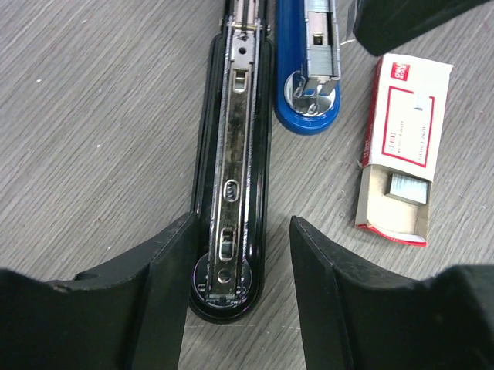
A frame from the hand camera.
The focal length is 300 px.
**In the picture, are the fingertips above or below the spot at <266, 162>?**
In the picture, the fingertips are below the spot at <266, 162>.

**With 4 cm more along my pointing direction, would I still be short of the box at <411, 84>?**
yep

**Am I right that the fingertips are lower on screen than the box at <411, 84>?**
Yep.

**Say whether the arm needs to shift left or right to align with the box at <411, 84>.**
Looks like right.

